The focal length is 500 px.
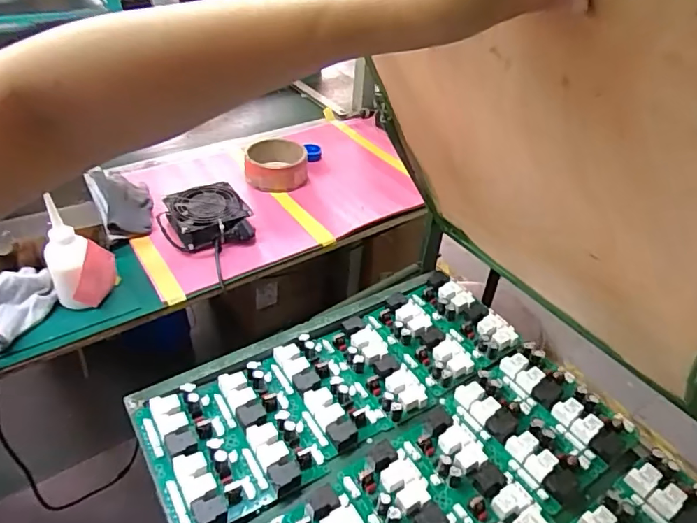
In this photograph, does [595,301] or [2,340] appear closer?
[595,301]

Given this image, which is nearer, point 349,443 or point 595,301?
point 595,301

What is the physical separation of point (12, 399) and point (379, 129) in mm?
1210

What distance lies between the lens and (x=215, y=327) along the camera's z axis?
1.60 m

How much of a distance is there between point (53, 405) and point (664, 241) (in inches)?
59.89

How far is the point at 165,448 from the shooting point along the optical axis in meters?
0.59

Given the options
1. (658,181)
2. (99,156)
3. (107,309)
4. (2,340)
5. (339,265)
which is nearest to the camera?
(99,156)

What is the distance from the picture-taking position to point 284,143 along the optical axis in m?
1.01

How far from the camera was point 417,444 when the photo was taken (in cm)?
63.4

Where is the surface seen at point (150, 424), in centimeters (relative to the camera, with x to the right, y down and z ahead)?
(-24.3, 19.9, 61.1)

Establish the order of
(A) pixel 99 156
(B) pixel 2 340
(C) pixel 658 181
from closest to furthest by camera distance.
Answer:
(A) pixel 99 156 < (C) pixel 658 181 < (B) pixel 2 340

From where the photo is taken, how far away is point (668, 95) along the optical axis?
0.27 metres

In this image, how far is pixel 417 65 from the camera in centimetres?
48.9

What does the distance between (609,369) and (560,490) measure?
1.20 meters

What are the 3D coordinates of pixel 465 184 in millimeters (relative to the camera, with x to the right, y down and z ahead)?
(140, -92, 595)

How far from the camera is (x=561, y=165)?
406 millimetres

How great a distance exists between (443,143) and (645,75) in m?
0.30

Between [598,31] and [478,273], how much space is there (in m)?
1.71

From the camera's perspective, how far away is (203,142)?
3.596ft

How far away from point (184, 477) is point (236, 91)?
1.492 ft

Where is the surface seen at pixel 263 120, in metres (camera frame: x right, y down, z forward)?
(-0.208, -0.347, 1.224)

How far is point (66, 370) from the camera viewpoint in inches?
56.55

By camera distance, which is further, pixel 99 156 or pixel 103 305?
pixel 103 305
